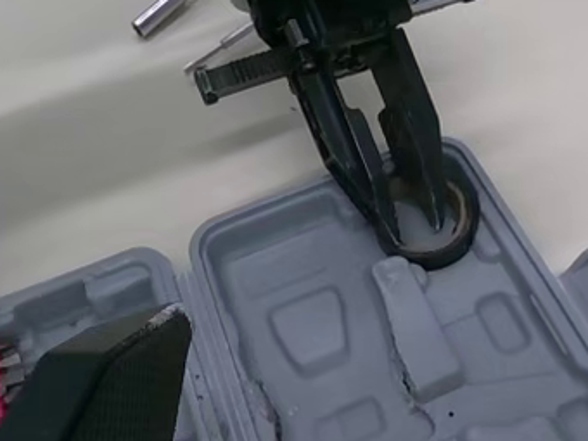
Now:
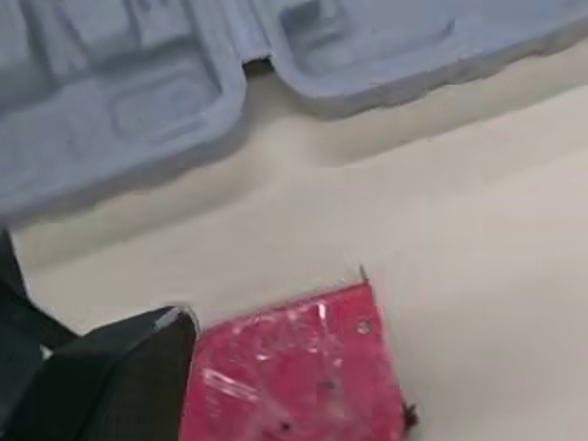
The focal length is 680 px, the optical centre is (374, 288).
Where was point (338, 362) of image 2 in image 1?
out of view
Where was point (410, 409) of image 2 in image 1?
out of view
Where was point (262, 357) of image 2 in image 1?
out of view
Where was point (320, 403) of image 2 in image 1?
out of view
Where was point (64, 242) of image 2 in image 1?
out of view
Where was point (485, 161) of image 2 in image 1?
out of view
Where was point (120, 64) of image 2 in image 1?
out of view
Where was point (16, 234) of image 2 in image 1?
out of view
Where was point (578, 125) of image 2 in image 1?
out of view
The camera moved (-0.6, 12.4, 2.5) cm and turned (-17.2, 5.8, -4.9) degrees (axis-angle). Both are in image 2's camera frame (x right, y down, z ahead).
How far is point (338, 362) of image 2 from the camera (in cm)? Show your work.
Same point in image 1: out of view, so can't triangulate
Estimated depth ≈ 16.9 cm
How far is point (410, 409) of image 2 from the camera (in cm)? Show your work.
Same point in image 1: out of view, so can't triangulate
Estimated depth ≈ 18.0 cm
